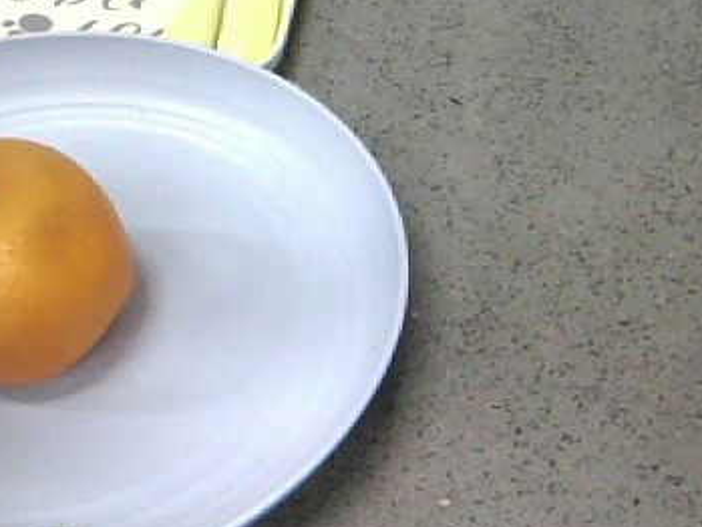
the camera and point <77, 511> less than 50 cm apart?

yes

the camera and point <135, 367> less than 76 cm apart?

yes

the camera and point <268, 310> less than 17 cm apart?

no

the camera and point <397, 248> less than 20 cm apart?

no

the camera and point <562, 151> less than 70 cm apart?

yes

